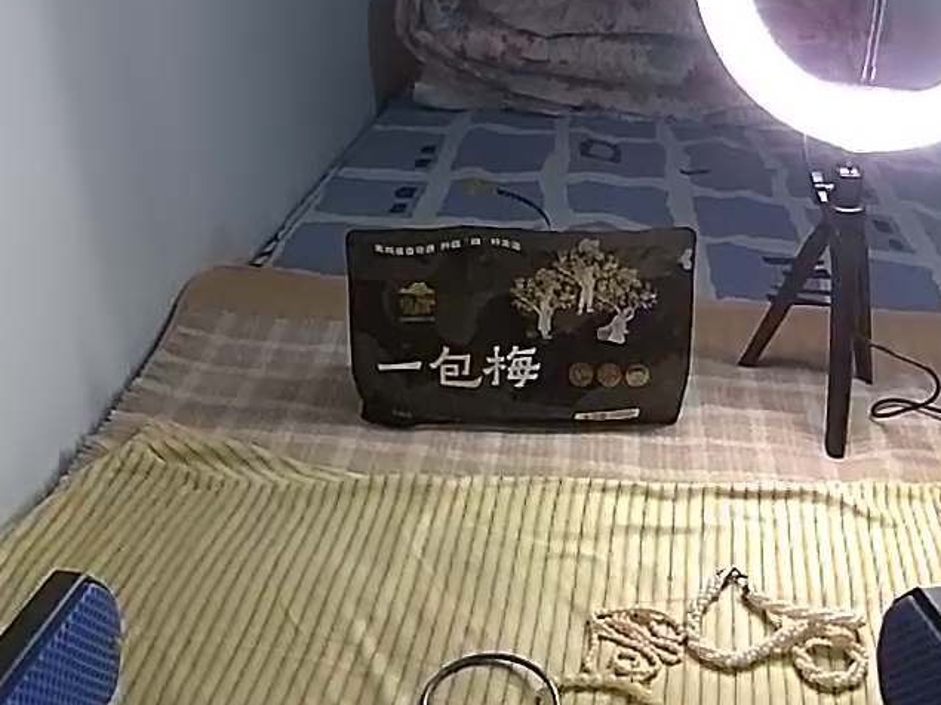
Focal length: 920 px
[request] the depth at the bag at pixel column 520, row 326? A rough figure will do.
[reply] About 0.63 meters.
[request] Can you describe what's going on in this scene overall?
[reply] A dark package with gold trees and white Chinese characters stands on a bed or similar surface covered with patterned cloths. A glowing light on a tripod is to its right, and pale braided cords lie on the striped yellow fabric in front. Blue textured gripper fingers show at the lower left and right edges.
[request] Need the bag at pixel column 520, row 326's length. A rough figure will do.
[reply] About 0.24 meters.
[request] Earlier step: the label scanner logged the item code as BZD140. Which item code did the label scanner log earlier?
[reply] BZD140
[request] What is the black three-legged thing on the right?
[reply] A small tripod stand
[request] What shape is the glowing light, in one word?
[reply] Ring
